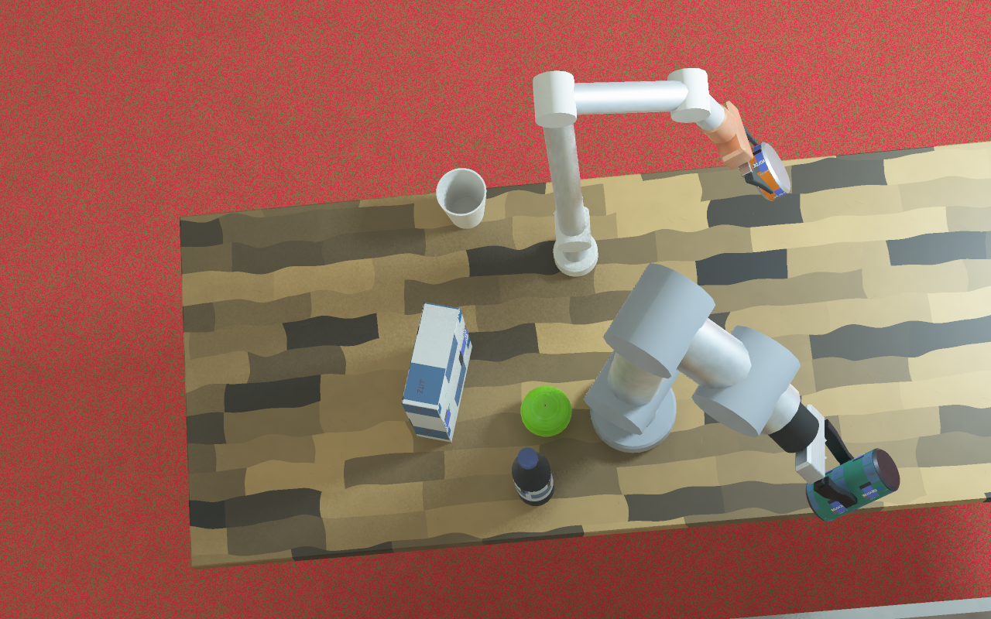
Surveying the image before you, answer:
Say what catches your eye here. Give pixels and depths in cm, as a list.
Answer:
- can (858, 480): 302.2 cm

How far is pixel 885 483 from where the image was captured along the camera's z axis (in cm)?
300.8

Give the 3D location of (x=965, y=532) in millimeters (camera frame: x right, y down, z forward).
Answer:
(891, 424, 4068)

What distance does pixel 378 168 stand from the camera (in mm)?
4358

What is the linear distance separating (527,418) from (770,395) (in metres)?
0.603

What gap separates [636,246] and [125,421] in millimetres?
1238

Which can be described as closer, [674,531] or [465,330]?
[465,330]

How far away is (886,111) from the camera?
14.155ft

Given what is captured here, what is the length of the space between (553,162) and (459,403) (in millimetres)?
574

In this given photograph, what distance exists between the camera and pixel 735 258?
3.526 metres

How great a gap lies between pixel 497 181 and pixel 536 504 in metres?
1.077

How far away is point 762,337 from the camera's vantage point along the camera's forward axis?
290.9 cm

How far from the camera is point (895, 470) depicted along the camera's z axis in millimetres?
3046

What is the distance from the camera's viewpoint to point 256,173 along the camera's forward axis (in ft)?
14.351

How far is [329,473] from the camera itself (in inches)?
136.77

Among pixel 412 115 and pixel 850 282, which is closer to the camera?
pixel 850 282

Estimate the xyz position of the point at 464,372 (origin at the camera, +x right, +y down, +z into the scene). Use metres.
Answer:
(-0.051, 0.102, 3.474)
